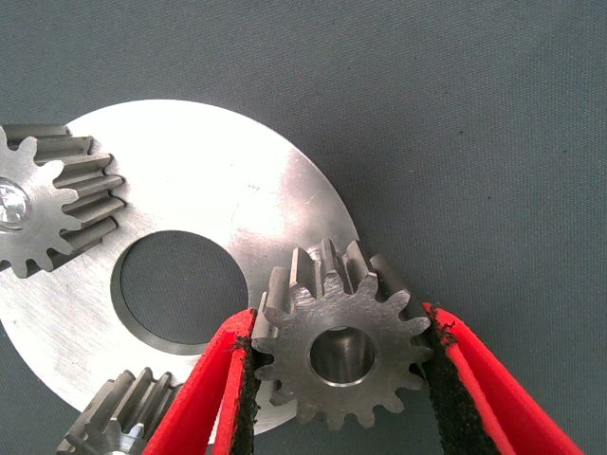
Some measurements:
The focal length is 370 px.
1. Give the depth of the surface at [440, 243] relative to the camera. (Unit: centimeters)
Approximately 13.6 cm
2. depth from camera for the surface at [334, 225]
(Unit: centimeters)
Approximately 12.7 cm
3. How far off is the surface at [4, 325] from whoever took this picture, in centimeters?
Approximately 13.4 cm
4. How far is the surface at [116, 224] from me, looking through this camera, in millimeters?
Approximately 124 mm
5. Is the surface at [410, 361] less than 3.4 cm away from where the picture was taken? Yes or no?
No
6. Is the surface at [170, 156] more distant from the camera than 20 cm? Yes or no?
No
